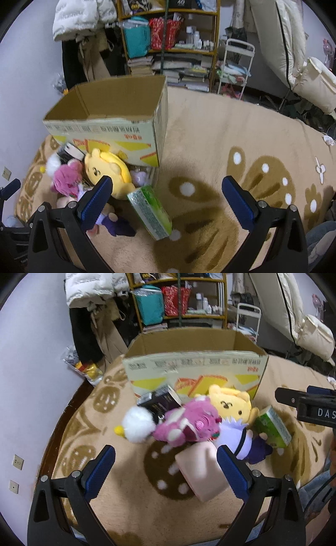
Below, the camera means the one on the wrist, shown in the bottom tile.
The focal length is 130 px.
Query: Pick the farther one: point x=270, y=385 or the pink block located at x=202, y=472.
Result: point x=270, y=385
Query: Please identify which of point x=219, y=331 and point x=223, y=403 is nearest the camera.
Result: point x=223, y=403
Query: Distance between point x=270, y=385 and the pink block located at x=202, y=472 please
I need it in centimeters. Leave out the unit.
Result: 31.2
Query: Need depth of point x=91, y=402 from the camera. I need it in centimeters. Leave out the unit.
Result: 32.3
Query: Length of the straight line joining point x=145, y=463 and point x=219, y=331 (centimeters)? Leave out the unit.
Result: 32.3
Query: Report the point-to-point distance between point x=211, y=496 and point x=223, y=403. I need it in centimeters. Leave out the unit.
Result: 13.1
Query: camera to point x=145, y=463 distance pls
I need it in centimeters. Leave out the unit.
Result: 19.9
